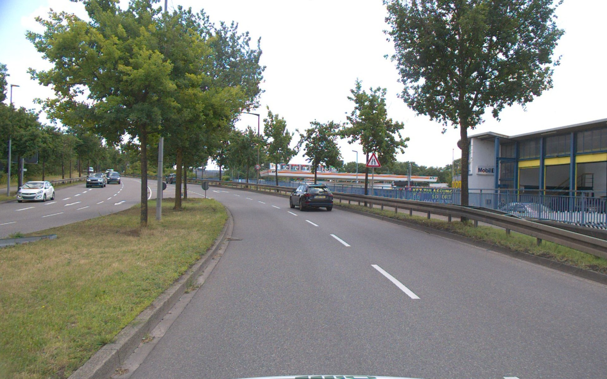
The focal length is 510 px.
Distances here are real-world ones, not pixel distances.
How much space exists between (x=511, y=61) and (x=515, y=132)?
24.2 meters

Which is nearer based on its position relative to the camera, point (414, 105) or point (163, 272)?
point (163, 272)

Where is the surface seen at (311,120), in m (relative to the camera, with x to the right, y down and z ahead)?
(0.26, -4.94, 40.06)

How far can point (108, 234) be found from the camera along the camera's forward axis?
14.2 meters

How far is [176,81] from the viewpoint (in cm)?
1428

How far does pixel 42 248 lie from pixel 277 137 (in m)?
40.5

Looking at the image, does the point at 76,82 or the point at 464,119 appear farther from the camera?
the point at 464,119

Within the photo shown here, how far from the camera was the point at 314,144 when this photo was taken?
41.4 metres

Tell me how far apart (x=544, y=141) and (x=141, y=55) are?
30.8m

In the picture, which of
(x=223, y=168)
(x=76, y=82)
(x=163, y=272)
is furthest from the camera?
(x=223, y=168)

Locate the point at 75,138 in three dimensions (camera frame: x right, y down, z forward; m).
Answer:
(-31.51, -6.13, 68.92)

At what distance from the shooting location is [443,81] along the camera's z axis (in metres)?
18.6

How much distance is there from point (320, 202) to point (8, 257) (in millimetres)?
18290

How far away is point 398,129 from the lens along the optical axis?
28537 millimetres

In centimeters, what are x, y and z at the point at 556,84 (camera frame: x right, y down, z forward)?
(721, -282, 1484)

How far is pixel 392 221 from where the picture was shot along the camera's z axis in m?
19.9

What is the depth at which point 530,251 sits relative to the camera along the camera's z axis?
10588 millimetres

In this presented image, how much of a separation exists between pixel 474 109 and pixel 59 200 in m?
34.1

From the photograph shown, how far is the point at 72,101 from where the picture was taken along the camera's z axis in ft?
50.9

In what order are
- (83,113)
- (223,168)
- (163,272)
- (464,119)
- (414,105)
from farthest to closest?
1. (223,168)
2. (414,105)
3. (464,119)
4. (83,113)
5. (163,272)

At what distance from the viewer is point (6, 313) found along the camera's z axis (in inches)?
223

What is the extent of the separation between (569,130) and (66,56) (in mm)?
30816

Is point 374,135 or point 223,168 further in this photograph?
point 223,168
